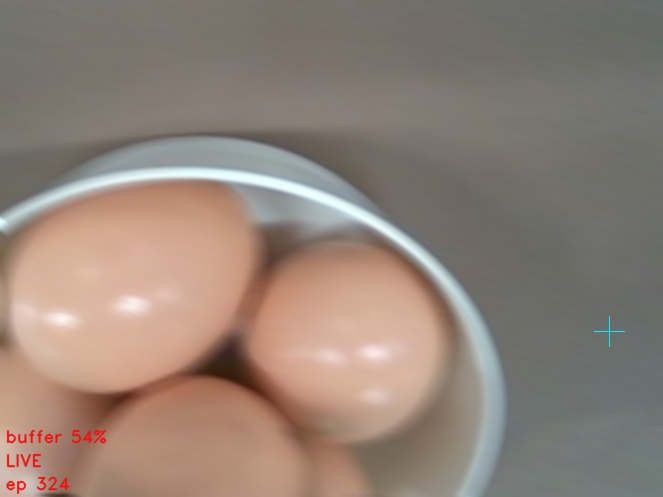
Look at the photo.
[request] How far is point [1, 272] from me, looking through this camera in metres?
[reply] Looks like 0.168 meters.
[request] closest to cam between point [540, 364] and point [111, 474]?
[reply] Point [111, 474], I think.
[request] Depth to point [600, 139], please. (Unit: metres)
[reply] 0.191 meters, roughly.
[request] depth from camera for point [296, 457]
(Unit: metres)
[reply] Point [296, 457] sits about 0.150 meters away.
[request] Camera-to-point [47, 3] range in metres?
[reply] Its depth is about 0.165 meters.
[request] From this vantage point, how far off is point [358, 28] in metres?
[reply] About 0.173 meters.
